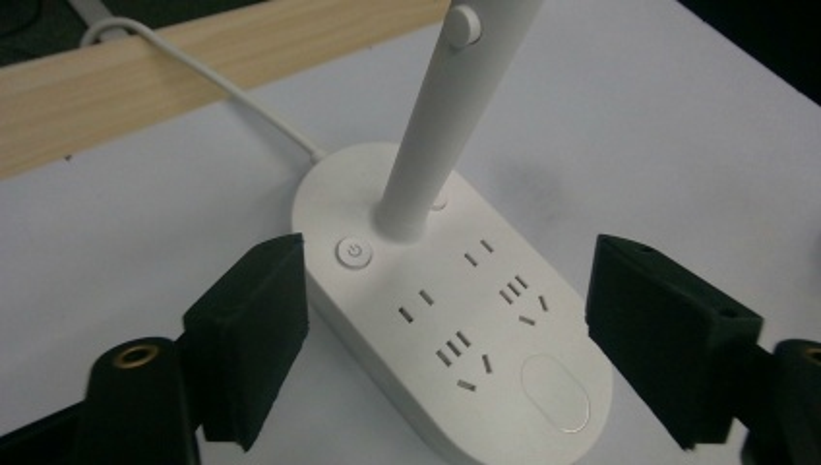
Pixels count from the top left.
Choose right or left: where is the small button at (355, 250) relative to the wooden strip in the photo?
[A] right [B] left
A

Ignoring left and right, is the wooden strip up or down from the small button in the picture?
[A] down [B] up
B

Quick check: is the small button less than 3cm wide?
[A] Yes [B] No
A

